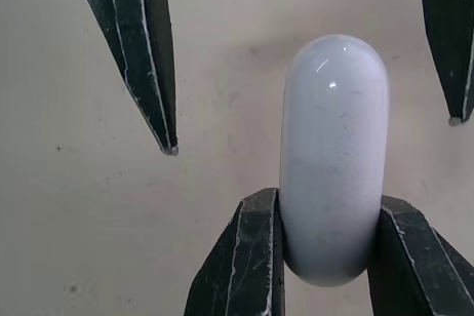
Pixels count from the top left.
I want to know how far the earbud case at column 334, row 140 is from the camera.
7.4 centimeters

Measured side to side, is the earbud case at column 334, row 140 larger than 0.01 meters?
yes

